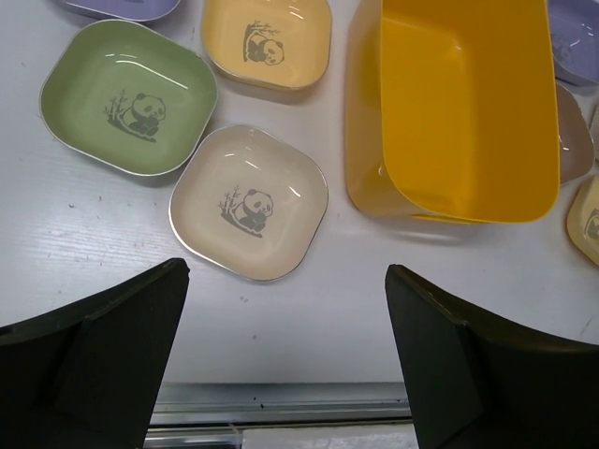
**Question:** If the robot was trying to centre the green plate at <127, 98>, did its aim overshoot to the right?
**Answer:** yes

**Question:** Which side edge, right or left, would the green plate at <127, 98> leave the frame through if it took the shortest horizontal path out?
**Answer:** left

